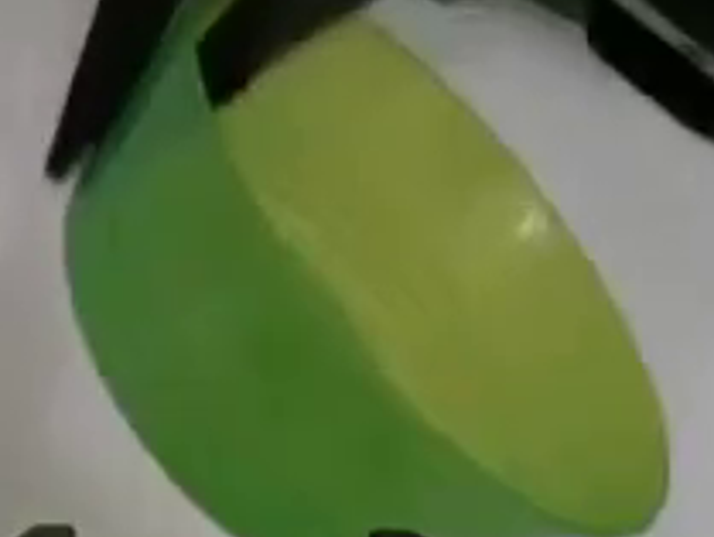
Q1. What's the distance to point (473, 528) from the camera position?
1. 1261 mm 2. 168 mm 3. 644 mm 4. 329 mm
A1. 2. 168 mm

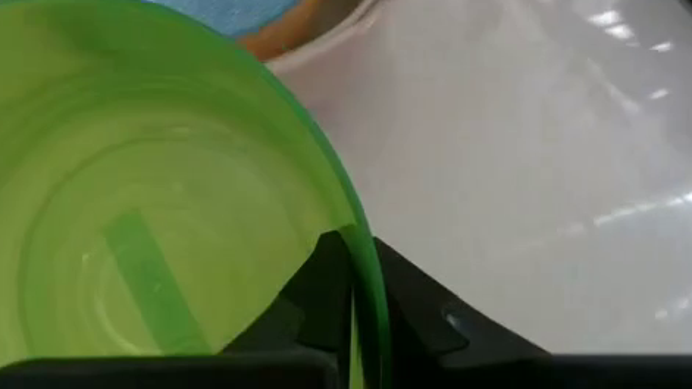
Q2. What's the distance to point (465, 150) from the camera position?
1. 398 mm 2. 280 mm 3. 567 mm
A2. 2. 280 mm

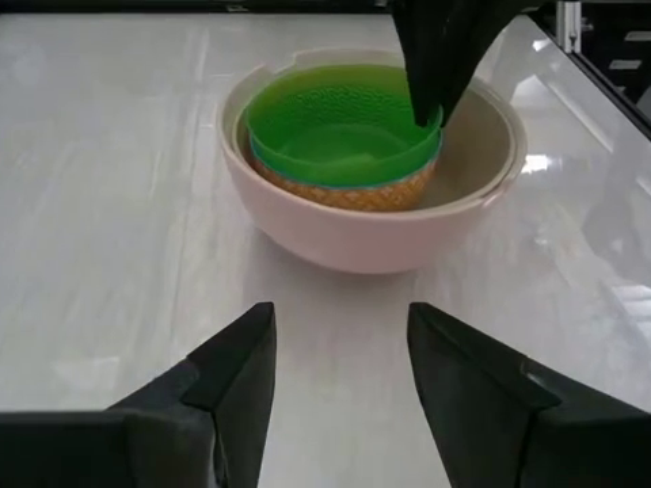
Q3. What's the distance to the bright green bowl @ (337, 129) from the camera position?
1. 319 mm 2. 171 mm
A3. 1. 319 mm

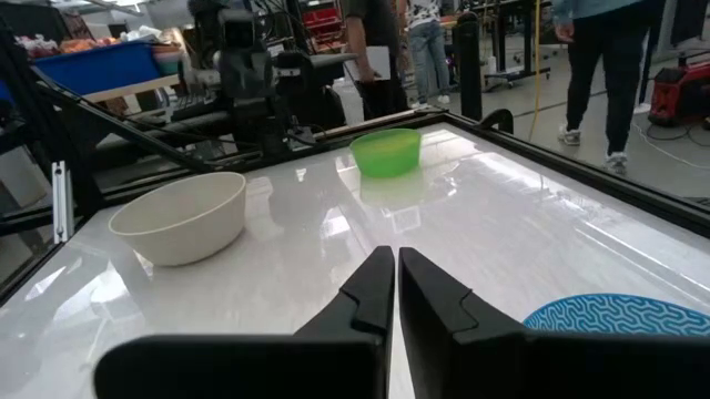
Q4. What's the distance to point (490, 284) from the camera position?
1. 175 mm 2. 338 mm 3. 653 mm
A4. 2. 338 mm

